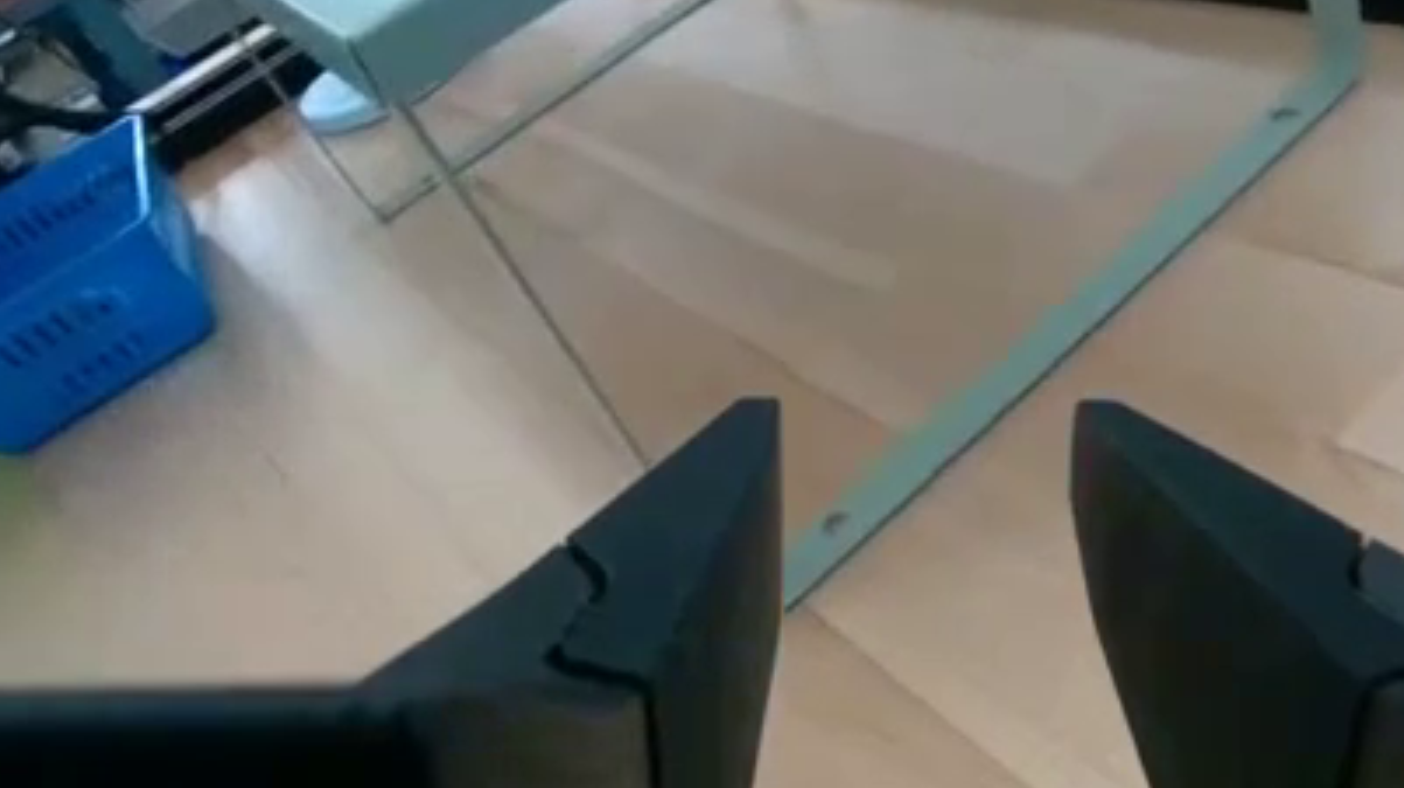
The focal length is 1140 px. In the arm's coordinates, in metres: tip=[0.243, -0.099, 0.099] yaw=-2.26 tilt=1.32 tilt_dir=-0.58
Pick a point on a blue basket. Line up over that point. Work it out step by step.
Blue basket: at (43, 295)
Going straight down, the gripper lands: below the image
Gap right in the image ≈ -0.350 m
Gap up in the image ≈ 0.248 m
Image right, in the arm's axes = (cos(yaw), sin(yaw)) = (cos(-2.26), sin(-2.26)) = (-0.636, -0.772)
Image up, in the arm's axes = (-sin(yaw), cos(yaw)) = (0.772, -0.636)
Move = gap right · image right + gap up · image up = -0.350 · (-0.636, -0.772) + 0.248 · (0.772, -0.636) = (0.414, 0.112) m
Goal = tip + move = (0.243, -0.099) + (0.414, 0.112) = (0.657, 0.013) m
Length of the move = √(0.414² + 0.112²) = 0.429 m
Lined up already (within 0.02 m)? 0.429 ≥ 0.02, so no
